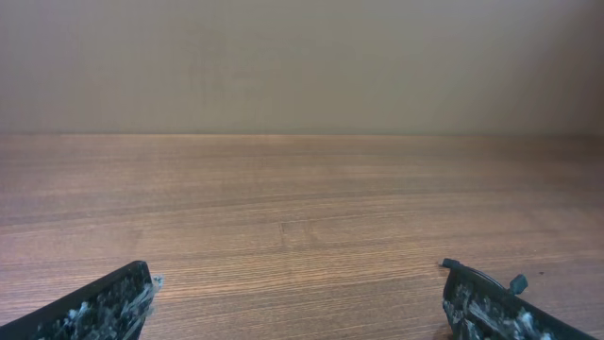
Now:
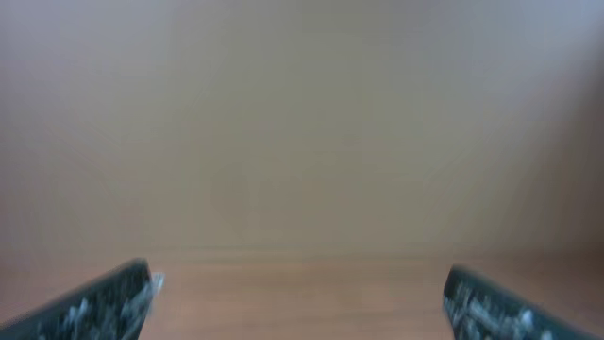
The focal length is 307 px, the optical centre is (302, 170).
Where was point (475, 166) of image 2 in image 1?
[478, 48]
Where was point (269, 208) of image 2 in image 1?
[250, 86]
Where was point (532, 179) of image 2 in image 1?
[535, 66]
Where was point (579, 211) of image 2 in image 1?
[573, 102]
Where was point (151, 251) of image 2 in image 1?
[124, 132]
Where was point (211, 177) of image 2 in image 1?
[183, 47]
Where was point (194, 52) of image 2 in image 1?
out of view
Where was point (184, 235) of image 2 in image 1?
[158, 115]
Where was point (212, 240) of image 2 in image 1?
[190, 121]
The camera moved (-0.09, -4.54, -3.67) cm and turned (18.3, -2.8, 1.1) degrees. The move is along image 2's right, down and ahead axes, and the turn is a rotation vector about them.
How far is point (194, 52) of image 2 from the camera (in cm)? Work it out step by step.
In image 1: out of view, so can't triangulate
Estimated depth ~ 56.1 cm
